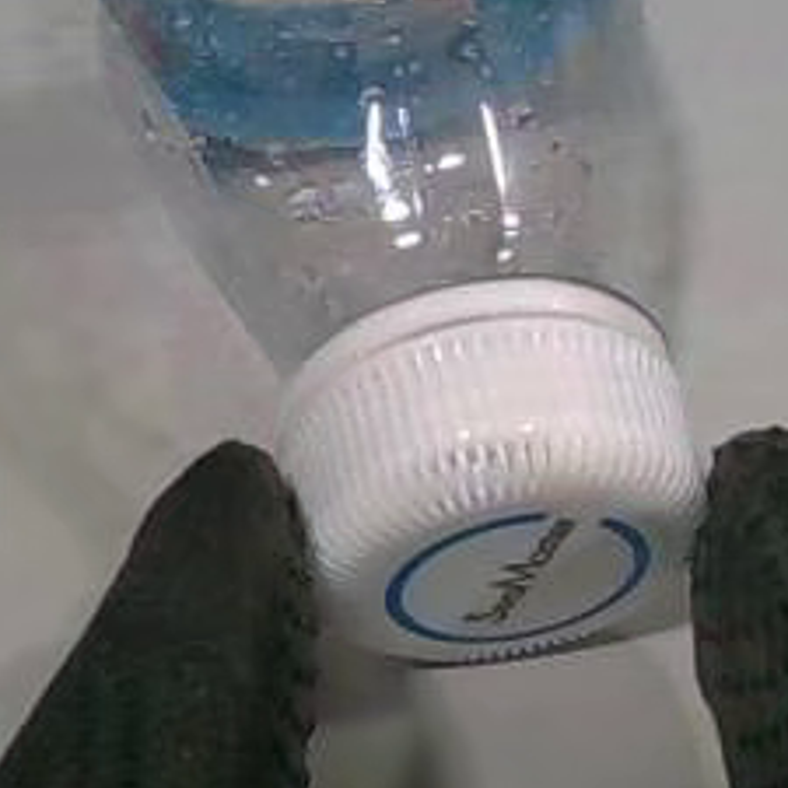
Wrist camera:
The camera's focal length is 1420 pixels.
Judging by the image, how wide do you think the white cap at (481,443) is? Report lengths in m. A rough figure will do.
Just about 0.03 meters.
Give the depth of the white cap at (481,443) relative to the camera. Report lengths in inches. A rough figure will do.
Somewhere near 4 inches.
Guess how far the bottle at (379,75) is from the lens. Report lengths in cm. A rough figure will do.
It's about 11 centimeters away.
